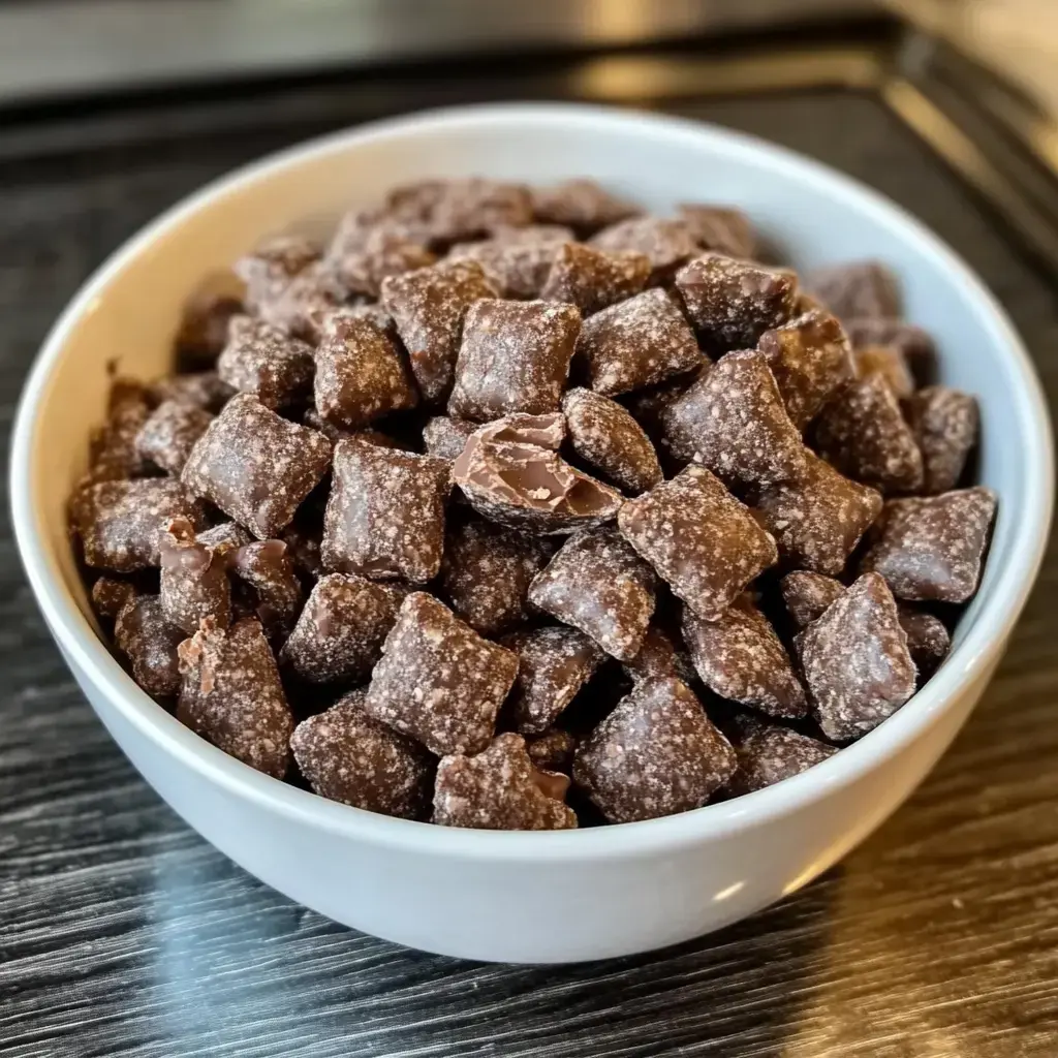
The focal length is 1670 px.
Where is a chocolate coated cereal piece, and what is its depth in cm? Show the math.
Pixel: (530, 477)
Edge pixels: (465, 447), (613, 518)
Apparent size = √((613 - 465)² + (518 - 447)²) = 164 px
True size ≈ 2.5 cm
Depth = focal length · true size / apparent size = 1670 · 2.5 / 164 = 25.5 cm
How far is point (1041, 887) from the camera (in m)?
0.277
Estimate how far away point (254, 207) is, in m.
0.342
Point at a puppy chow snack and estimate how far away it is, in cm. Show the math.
Pixel: (532, 507)
Edge pixels: (69, 520), (989, 500)
Apparent size = √((989 - 69)² + (520 - 500)²) = 920 px
True size ≈ 14.6 cm
Depth = focal length · true size / apparent size = 1670 · 14.6 / 920 = 26.5 cm
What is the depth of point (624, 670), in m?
0.260
